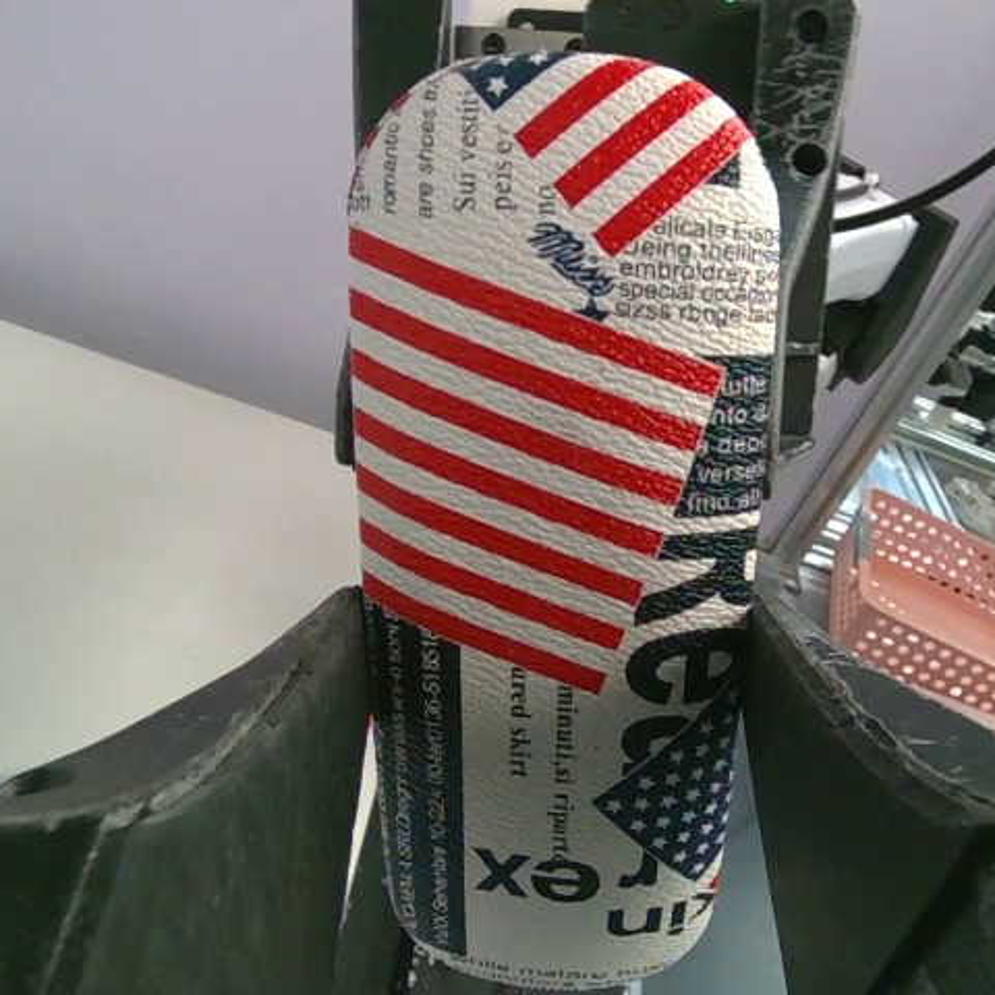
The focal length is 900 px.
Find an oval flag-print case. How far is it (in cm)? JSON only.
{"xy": [560, 191], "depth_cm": 11.3}
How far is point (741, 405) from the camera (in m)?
0.125
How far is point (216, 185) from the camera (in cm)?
72.6
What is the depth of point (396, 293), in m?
0.121
